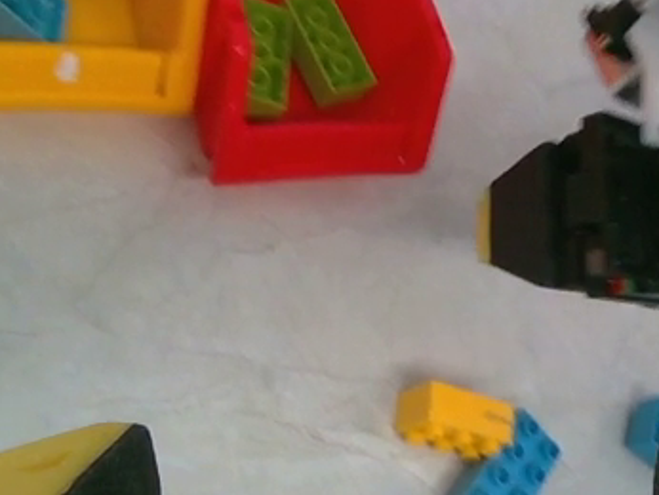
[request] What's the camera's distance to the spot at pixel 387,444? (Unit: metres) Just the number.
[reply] 0.365
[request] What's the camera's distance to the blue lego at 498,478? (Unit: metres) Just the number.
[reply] 0.357
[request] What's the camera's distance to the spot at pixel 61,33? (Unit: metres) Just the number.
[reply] 0.351
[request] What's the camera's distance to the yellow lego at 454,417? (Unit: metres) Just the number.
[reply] 0.350
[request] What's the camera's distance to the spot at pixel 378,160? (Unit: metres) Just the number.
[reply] 0.382
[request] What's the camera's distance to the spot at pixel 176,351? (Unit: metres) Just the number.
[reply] 0.336
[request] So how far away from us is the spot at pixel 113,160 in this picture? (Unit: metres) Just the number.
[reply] 0.354
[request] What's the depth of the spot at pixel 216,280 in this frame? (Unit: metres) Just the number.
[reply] 0.355
